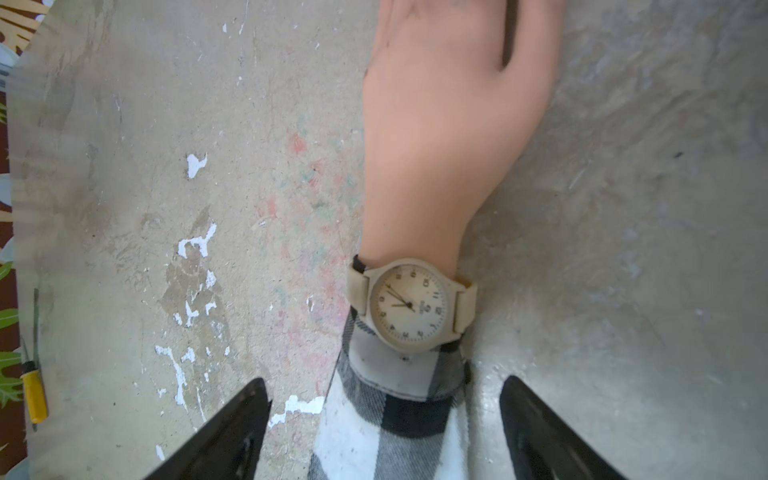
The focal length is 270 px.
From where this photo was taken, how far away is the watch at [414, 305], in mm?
Approximately 101 millimetres.

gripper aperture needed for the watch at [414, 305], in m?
About 0.033 metres.

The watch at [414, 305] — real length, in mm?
49 millimetres.

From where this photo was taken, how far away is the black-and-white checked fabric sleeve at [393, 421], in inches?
Roughly 4.2 inches.

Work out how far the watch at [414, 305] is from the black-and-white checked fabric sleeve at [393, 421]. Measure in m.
~0.044 metres

